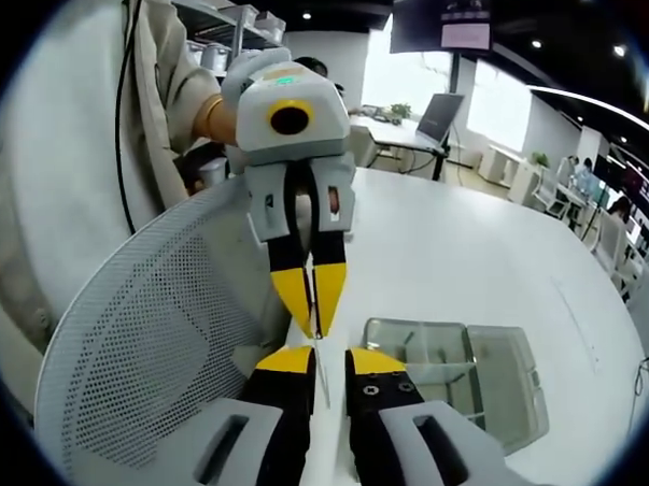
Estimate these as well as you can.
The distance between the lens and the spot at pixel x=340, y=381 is 20 cm.
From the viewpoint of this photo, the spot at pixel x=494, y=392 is 15 cm away.
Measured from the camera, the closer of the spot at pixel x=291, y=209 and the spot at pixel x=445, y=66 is the spot at pixel x=291, y=209.
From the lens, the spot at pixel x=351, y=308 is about 28 cm away.
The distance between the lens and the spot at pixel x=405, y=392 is 6 cm.
